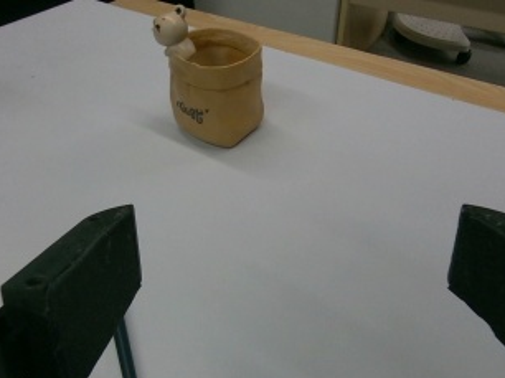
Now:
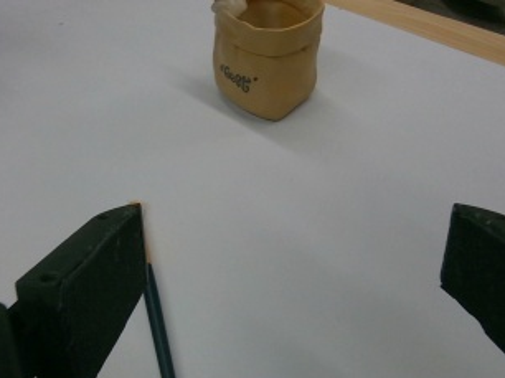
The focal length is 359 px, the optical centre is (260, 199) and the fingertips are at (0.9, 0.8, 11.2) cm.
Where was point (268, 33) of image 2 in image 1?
[213, 70]
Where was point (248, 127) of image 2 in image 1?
[204, 155]
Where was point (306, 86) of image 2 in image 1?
[253, 115]
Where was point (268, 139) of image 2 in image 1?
[223, 164]
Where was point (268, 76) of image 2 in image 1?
[217, 107]
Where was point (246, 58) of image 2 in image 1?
[197, 93]
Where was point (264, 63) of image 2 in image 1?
[213, 96]
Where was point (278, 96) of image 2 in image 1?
[228, 125]
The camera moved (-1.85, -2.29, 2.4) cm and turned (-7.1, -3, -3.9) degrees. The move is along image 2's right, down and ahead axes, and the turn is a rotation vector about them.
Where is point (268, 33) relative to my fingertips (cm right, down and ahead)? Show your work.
Same point in image 1: (213, 70)
Lens distortion: small
Corrected for the turn = (213, 70) rotated by (7.1, 3, 3.9) degrees = (241, 16)
Disparity in x = 241 - 268 = -27 px
Pixels from centre = 241 - 260 = -19 px
Depth = (focal length * move right - pixels from centre * move ahead) / disparity = (359 * (-1.85) - (-19) * 2.4) / (-27) = (-664.15 - (-45.6)) / (-27) = -618.55 / (-27) = 22.9 cm
Right of the camera = (x - centre x) * depth / focal length = (268 - 260) * 22.9 / 359 = 0.5 cm
Down from the camera = (y - centre y) * depth / focal length = (33 - 199) * 22.9 / 359 = -10.6 cm
From the fingertips = (right, down, depth) - fingertips = (0.5, -10.6, 22.9) - (0.9, 0.8, 11.2) = (-0.4, -11.4, 11.7) cm
Between the fingers? no
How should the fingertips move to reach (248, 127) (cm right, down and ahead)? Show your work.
Same point in image 1: (204, 155)
Lens distortion: small
Corrected for the turn = (204, 155) rotated by (7.1, 3, 3.9) degrees = (227, 106)
Disparity in x = 227 - 248 = -21 px
Pixels from centre = 227 - 260 = -33 px
Depth = (focal length * move right - pixels from centre * move ahead) / disparity = (359 * (-1.85) - (-33) * 2.4) / (-21) = (-664.15 - (-79.2)) / (-21) = -584.95 / (-21) = 27.9 cm
Right of the camera = (x - centre x) * depth / focal length = (248 - 260) * 27.9 / 359 = -0.9 cm
Down from the camera = (y - centre y) * depth / focal length = (127 - 199) * 27.9 / 359 = -5.6 cm
From the fingertips = (right, down, depth) - fingertips = (-0.9, -5.6, 27.9) - (0.9, 0.8, 11.2) = (-1.8, -6.4, 16.7) cm
Between the fingers? no
